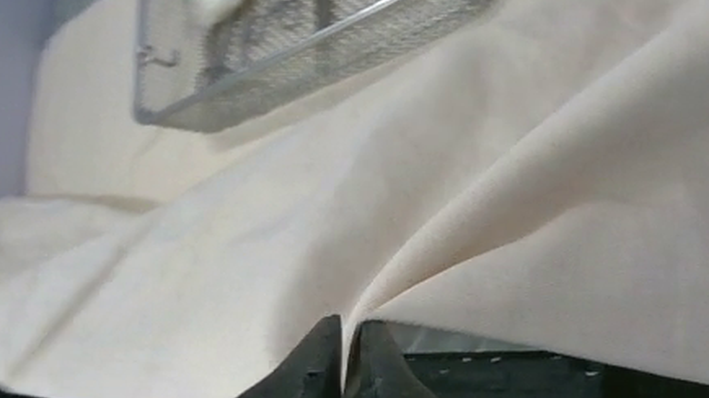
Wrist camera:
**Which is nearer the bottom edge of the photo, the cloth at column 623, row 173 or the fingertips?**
The fingertips.

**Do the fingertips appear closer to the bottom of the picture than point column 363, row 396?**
No.

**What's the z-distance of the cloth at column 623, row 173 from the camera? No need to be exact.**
0.27 metres.

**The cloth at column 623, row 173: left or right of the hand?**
Right.

